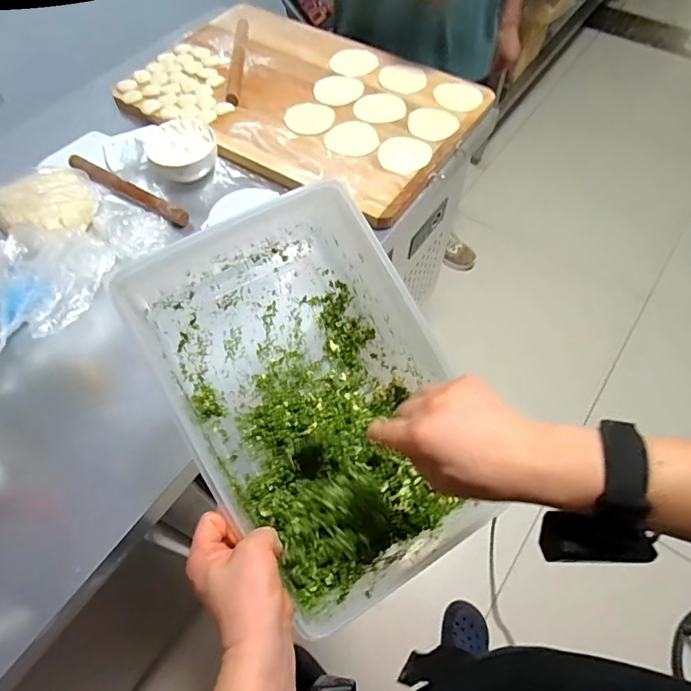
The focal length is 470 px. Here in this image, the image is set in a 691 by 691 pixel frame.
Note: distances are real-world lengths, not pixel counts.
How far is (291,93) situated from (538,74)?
139.5 cm

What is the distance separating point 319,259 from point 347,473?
247mm

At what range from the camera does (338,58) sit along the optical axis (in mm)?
985

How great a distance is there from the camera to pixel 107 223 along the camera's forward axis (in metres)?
0.794

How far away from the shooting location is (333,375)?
1.753 ft

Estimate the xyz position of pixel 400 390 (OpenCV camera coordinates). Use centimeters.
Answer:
(6.3, 5.2, 54.5)

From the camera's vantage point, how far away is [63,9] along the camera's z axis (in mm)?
1164

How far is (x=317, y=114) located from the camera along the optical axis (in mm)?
914

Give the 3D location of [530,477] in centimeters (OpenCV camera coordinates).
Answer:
(12.3, 8.8, 31.4)

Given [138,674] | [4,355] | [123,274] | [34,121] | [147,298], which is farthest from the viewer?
[34,121]

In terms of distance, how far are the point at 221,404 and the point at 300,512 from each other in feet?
0.468

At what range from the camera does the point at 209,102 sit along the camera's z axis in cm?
92.8

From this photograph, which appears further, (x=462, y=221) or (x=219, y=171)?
(x=462, y=221)

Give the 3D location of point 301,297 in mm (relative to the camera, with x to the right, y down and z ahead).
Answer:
(-51, -55, 544)

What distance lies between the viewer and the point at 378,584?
41.9 centimetres

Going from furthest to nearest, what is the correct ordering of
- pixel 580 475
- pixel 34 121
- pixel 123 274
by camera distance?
pixel 34 121, pixel 123 274, pixel 580 475

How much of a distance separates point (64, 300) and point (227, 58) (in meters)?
0.641

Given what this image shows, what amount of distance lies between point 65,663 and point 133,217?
2.694 feet

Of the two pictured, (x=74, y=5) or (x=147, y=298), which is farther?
(x=74, y=5)

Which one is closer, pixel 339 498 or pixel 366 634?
pixel 339 498

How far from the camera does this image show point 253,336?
52.4 cm

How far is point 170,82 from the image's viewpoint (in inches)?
37.81

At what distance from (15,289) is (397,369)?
569mm
